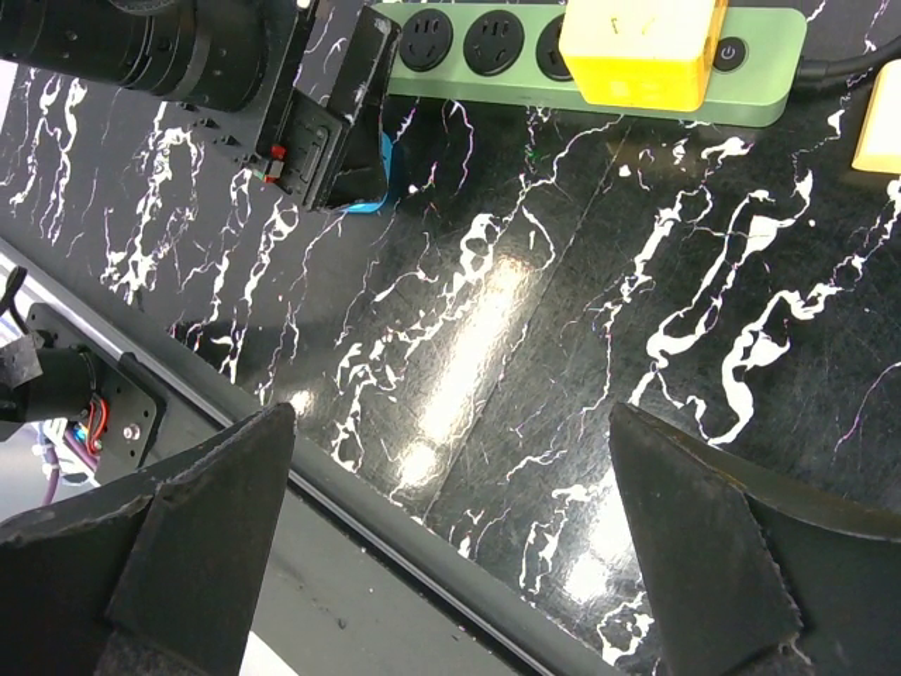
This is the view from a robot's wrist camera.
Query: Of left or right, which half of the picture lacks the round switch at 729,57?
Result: left
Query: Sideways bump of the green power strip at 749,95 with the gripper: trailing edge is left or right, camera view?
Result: left
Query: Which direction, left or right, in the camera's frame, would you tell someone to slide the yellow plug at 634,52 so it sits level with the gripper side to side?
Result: left
